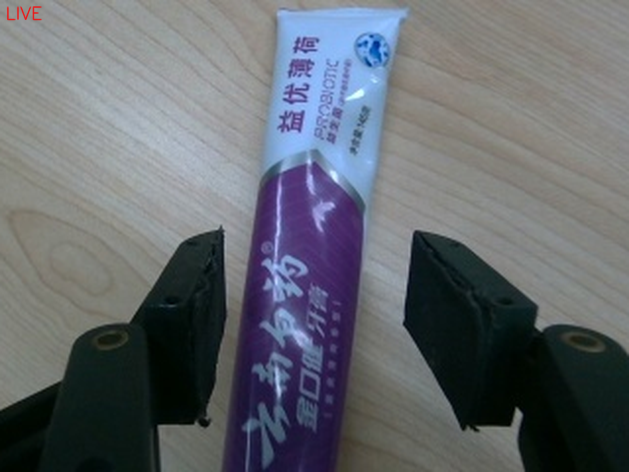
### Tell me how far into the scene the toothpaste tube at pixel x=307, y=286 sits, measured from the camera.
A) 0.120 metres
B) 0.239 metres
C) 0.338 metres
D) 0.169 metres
A

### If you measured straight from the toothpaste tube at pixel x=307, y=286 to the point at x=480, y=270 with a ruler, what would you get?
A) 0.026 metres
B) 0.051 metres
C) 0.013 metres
B

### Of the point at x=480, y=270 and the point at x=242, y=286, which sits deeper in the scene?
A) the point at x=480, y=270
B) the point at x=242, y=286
B

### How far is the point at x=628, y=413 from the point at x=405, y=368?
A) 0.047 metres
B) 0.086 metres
B

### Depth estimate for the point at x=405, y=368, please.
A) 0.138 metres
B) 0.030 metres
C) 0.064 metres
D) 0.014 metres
A

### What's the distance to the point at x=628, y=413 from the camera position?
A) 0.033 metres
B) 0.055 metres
B

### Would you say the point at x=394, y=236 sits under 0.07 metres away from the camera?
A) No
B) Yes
A

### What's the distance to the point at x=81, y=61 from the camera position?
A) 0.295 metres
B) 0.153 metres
B

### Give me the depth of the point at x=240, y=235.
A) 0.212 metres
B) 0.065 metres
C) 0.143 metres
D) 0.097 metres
C

